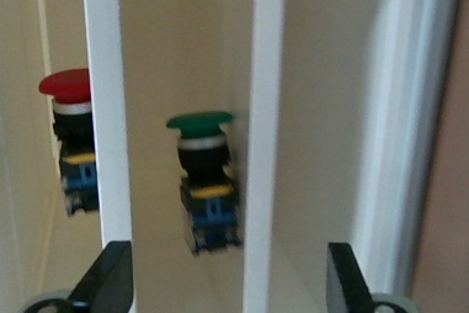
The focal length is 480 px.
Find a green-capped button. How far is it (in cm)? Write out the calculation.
Position in the image: (197, 125)
Edges: (175, 128), (230, 121)
Size in the image = √((230 - 175)² + (128 - 121)²) = 55 px
True size ≈ 3.1 cm
Depth = focal length × true size / size in the image = 480 × 3.1 / 55 = 27.1 cm
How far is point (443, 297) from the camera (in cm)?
23.6
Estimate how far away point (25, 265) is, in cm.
30.0
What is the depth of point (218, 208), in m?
0.27
